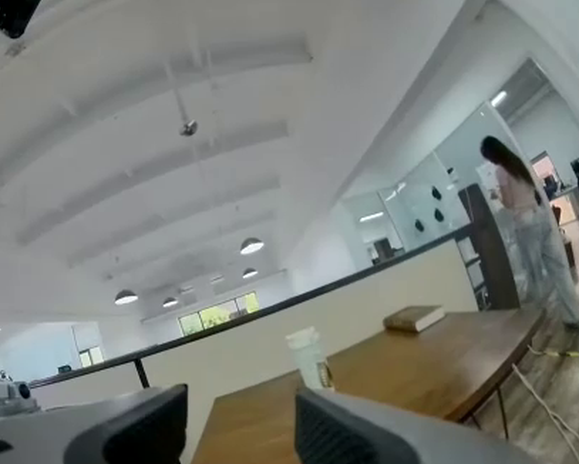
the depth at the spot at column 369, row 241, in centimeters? Roughly 426.2 centimeters from the viewpoint.
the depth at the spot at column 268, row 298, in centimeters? Roughly 577.5 centimeters from the viewpoint.
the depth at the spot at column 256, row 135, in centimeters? Roughly 364.4 centimeters from the viewpoint.
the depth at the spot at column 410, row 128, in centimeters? Roughly 340.0 centimeters from the viewpoint.
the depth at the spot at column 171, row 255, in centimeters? Roughly 507.2 centimeters from the viewpoint.
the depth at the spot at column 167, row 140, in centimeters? Roughly 280.6 centimeters from the viewpoint.
